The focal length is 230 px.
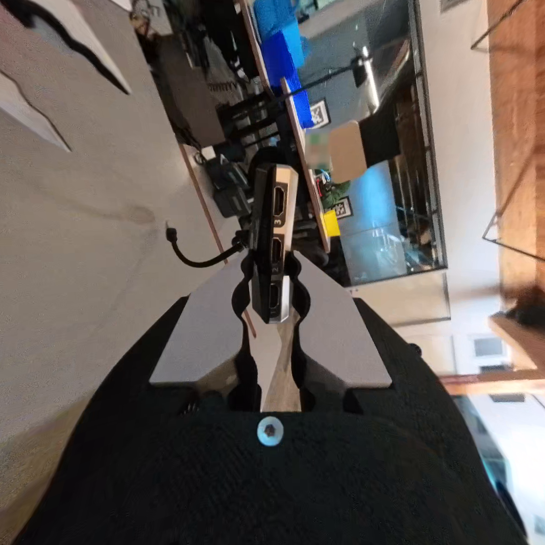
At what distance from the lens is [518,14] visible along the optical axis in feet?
8.185

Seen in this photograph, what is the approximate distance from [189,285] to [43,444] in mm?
276

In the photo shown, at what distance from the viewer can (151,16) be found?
494 mm

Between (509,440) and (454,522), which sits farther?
(509,440)

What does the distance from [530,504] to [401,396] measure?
5.968 meters

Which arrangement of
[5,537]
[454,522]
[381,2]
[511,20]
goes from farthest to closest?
1. [381,2]
2. [511,20]
3. [5,537]
4. [454,522]

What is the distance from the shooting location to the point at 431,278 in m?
3.820

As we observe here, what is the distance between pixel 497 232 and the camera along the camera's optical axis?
3.310 metres

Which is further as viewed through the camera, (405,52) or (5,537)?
(405,52)

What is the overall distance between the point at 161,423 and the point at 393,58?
4.451 metres

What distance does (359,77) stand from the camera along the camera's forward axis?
1.344m

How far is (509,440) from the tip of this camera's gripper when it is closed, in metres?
5.336

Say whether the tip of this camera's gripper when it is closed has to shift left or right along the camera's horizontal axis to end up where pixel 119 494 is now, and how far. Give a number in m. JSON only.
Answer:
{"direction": "left", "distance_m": 0.027}

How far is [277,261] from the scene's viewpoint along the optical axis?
131mm

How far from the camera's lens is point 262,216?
12.8cm

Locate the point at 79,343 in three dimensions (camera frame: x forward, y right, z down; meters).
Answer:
(0.257, -0.217, 0.080)

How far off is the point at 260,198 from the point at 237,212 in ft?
1.651

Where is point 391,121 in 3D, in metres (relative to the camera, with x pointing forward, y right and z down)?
(1.301, 0.679, -0.857)

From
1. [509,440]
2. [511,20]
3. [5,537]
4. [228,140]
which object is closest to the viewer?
[5,537]

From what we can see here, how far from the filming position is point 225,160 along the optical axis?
60.5 centimetres

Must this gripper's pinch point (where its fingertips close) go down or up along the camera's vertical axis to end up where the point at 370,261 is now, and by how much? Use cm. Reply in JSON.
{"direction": "up", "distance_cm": 18.7}

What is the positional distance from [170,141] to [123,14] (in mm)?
226

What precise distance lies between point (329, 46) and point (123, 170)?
13.461 feet

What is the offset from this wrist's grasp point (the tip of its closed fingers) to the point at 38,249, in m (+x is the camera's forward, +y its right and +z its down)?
(0.087, -0.246, -0.010)

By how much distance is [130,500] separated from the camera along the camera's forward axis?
1.61 inches

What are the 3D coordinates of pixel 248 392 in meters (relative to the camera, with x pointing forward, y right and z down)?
(0.375, -0.040, 0.197)

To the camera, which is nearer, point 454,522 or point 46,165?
point 454,522
